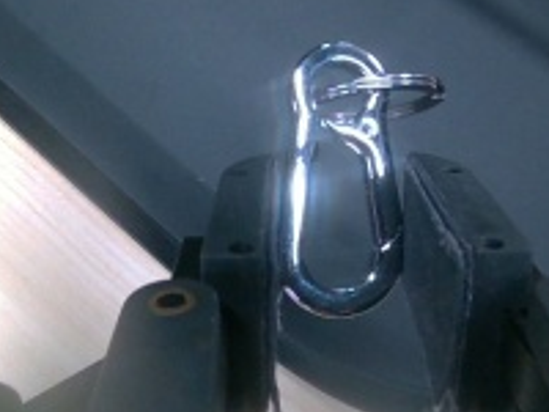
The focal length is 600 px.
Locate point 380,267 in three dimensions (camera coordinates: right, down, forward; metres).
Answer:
(0.019, 0.011, 0.108)

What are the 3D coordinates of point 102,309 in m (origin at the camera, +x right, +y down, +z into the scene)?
(-0.048, 0.029, 0.172)

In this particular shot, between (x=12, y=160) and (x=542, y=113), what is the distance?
0.154 metres

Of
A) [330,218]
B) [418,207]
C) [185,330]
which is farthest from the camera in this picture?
[330,218]

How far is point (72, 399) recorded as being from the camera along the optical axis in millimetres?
67

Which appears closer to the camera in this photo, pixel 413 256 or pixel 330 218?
pixel 413 256

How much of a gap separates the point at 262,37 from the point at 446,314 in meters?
0.114

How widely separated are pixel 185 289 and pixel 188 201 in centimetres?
9.9

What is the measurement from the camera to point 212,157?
171 millimetres

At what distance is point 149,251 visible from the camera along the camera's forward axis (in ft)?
0.562

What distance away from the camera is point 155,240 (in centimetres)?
17.1

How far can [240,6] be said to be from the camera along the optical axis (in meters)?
0.173

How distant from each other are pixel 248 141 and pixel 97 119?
1.76 inches

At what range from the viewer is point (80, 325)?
0.172 m

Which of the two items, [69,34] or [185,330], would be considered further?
[69,34]

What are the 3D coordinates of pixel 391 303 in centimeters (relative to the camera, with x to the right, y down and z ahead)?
(3.2, 2.7, 16.7)

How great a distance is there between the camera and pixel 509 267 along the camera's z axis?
0.244 ft

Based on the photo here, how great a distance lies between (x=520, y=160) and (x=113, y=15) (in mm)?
125

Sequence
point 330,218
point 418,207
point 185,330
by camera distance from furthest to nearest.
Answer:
point 330,218 > point 418,207 > point 185,330

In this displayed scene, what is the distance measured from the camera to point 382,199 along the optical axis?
11.1 centimetres

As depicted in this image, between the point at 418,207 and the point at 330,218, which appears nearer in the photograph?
the point at 418,207

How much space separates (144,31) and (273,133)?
49mm

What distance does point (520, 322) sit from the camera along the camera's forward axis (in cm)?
7.4
